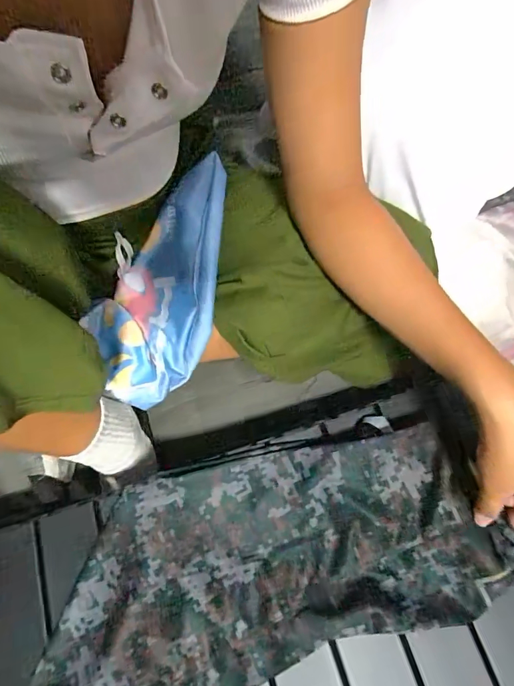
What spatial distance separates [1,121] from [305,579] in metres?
0.401

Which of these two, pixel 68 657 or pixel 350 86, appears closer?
pixel 350 86

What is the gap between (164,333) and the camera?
0.454 metres

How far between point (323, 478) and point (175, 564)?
0.151 meters

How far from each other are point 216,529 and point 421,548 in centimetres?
18.4

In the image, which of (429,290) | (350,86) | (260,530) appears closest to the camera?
(350,86)

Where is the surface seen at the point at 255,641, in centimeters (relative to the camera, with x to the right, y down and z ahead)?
(-0.2, 24.8, 33.3)

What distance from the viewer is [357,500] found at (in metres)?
0.371

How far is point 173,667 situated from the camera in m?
0.333

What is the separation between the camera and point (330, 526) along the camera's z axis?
1.208 feet

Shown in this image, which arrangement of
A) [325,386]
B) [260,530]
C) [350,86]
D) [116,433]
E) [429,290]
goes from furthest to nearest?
[325,386] → [116,433] → [260,530] → [429,290] → [350,86]

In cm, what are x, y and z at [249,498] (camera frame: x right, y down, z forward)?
(-0.7, 14.8, 38.2)

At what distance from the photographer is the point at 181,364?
0.465 meters

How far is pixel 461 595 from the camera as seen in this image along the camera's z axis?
34.6cm

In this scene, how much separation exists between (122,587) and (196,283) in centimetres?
29.3

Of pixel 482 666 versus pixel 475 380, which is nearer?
pixel 475 380

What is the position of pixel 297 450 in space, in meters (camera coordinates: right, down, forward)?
(0.038, 0.102, 0.379)

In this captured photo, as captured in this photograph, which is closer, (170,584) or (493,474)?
(493,474)

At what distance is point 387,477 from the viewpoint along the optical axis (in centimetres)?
37.6

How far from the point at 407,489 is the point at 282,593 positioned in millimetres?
145

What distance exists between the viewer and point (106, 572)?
35.9cm

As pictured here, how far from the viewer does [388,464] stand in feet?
1.232

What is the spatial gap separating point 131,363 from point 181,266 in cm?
12.0
